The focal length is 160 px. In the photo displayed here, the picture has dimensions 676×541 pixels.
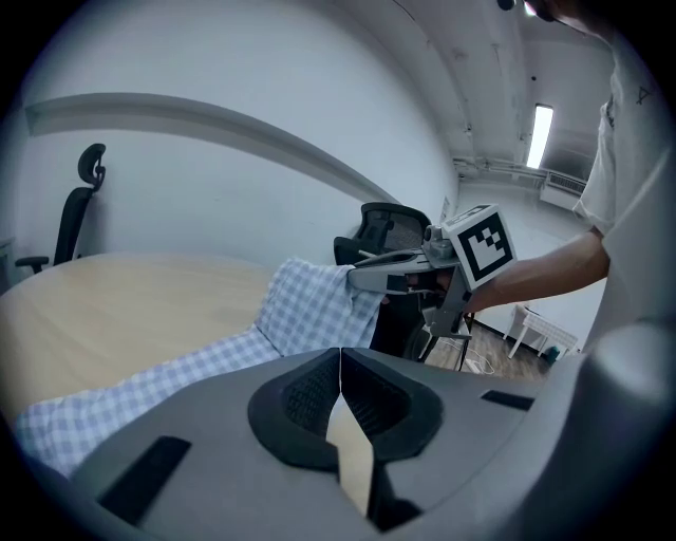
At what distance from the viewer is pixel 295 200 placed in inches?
42.37

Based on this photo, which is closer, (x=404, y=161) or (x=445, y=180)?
(x=404, y=161)

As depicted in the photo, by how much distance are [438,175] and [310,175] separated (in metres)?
2.268

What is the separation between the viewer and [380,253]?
501 mm

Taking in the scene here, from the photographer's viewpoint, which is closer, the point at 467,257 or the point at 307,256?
the point at 467,257

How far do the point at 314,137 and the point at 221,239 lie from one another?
2.887ft

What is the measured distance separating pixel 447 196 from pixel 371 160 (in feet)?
7.583

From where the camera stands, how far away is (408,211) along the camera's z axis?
0.468 meters

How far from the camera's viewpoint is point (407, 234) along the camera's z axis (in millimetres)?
502

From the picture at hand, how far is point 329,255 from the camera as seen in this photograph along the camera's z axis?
4.759ft

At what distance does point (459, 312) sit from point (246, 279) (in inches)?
21.99

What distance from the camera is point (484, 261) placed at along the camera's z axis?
0.125 meters

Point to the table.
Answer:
(158, 306)

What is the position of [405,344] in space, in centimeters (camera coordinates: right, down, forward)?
(28.2, 32.0, 61.6)

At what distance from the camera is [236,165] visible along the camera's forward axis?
0.757 metres

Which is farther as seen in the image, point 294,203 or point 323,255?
point 323,255

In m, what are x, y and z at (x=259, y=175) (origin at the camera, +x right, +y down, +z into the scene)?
(-0.507, -0.601, 0.866)

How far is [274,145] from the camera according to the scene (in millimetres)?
841
